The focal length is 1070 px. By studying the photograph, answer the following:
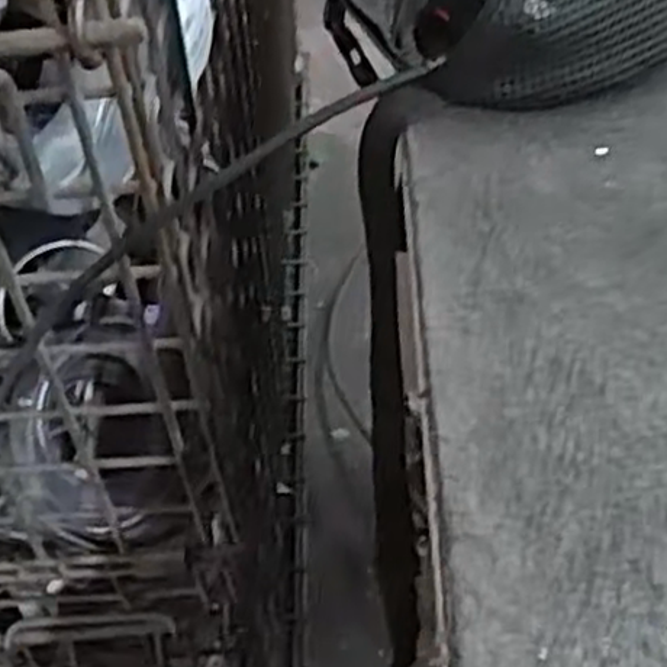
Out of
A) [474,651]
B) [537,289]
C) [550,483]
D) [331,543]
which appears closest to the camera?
[474,651]

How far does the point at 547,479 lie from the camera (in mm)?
329

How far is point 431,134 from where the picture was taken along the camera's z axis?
1.393ft

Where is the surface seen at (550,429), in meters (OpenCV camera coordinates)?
(0.068, 0.030, 0.338)

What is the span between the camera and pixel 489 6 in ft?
1.330

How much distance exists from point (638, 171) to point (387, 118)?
10.1cm

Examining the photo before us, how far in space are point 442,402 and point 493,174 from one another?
109 mm

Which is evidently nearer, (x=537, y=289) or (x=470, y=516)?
(x=470, y=516)

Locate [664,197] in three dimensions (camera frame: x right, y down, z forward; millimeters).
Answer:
(126, -51, 401)

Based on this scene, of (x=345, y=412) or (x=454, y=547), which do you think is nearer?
(x=454, y=547)

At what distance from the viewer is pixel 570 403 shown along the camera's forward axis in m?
0.345

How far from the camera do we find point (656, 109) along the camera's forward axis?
43.0 centimetres

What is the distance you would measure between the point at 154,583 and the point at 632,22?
0.446 metres

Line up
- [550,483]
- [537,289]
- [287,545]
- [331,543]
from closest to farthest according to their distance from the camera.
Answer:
[550,483], [537,289], [287,545], [331,543]

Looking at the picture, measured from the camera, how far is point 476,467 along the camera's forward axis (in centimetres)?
33.1

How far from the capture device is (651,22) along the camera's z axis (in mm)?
432

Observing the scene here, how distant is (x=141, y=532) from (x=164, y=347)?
21.4cm

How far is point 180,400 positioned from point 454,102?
0.214 m

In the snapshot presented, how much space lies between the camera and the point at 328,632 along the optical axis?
3.818 feet

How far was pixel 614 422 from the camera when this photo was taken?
342 millimetres

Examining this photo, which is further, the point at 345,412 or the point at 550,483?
the point at 345,412

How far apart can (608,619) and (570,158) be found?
0.186 meters

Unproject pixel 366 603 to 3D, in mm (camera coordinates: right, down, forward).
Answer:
(35, 285, 1158)
